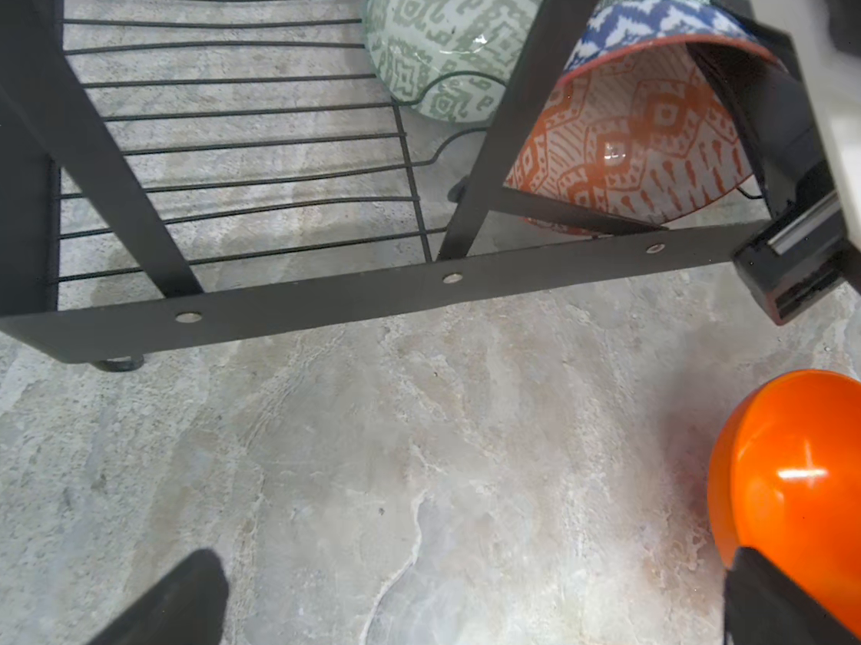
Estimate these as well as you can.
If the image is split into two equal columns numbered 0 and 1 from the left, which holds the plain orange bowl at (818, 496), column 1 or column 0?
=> Column 1.
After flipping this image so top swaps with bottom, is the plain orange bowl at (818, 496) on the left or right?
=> Right.
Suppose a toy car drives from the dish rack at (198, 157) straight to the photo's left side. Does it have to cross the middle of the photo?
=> No.
